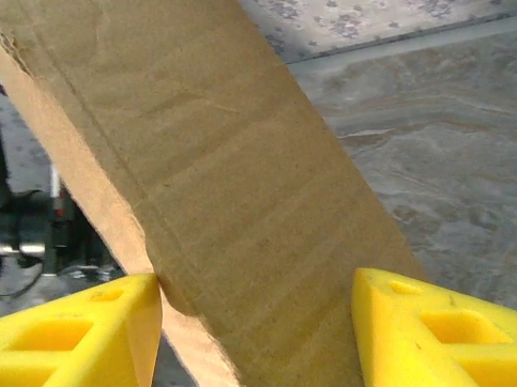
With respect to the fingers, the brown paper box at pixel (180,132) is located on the left.
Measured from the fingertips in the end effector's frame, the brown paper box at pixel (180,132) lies 1.7 cm left, 3.3 cm up and 1.3 cm forward.
